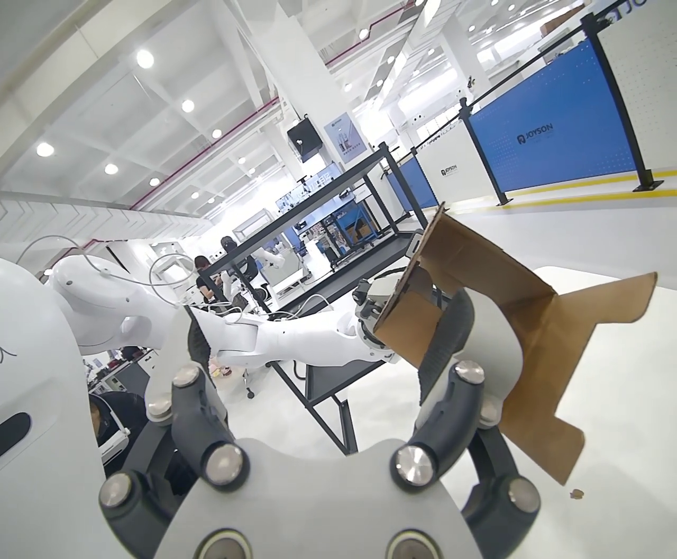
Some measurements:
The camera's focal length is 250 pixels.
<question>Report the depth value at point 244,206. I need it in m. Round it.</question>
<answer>5.86 meters</answer>
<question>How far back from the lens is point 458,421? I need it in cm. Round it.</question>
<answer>6 centimeters</answer>
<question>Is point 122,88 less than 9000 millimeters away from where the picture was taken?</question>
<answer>yes</answer>
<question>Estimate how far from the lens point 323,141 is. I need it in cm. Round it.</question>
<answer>351 centimeters</answer>
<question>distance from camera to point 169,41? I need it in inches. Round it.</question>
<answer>138 inches</answer>
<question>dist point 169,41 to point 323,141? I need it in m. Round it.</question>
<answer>2.77 meters</answer>
